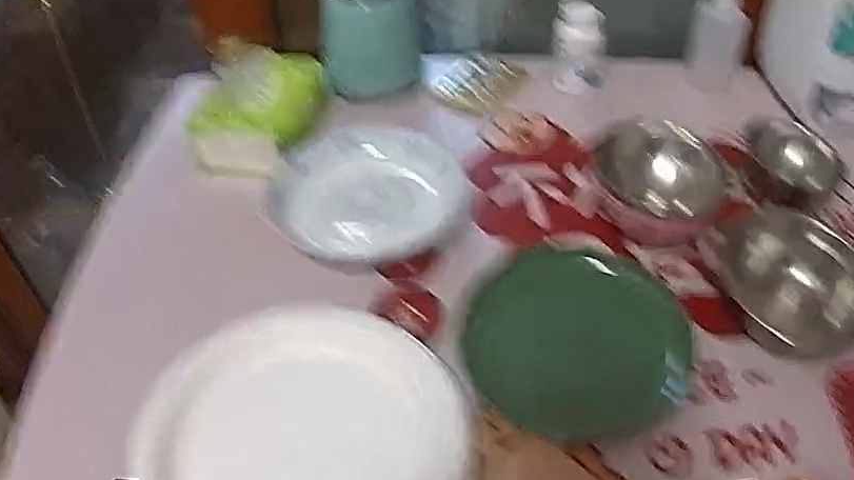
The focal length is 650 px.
The breadth of the green plate located at (576, 342) is about 0.171 m.
The photo places the green plate located at (576, 342) at a depth of 0.474 m.
Relative to the camera, the white plate located at (306, 446) sits at a depth of 0.431 m.
